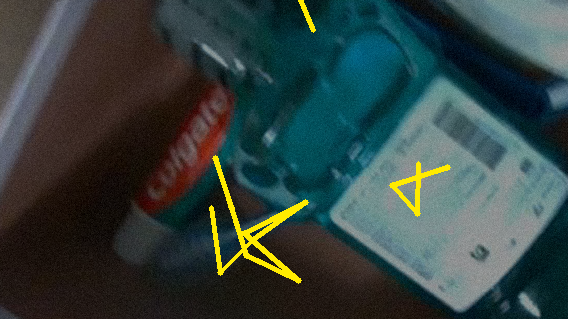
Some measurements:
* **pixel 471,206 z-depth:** 8 inches
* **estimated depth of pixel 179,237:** 10 inches
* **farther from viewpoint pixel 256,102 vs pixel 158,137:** pixel 158,137
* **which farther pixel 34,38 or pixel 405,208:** pixel 34,38
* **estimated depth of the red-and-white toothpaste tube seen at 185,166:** 10 inches
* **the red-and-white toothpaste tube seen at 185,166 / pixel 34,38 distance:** 3 inches
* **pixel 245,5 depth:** 8 inches
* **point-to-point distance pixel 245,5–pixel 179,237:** 4 inches
